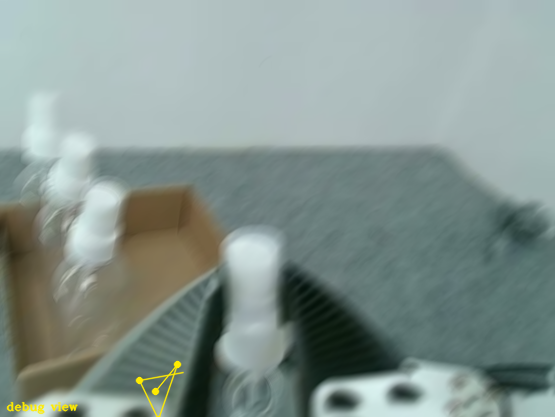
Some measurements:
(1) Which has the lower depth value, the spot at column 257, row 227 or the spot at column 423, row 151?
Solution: the spot at column 257, row 227
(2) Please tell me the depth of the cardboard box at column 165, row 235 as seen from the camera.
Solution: about 39.3 centimeters
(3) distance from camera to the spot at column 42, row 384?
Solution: about 21.3 centimeters
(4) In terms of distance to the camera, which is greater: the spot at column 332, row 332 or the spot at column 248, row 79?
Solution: the spot at column 248, row 79
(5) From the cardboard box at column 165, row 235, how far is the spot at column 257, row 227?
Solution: about 10.6 centimeters
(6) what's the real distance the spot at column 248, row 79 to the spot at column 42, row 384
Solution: about 43.0 centimeters
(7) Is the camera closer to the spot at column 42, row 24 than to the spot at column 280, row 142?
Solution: yep
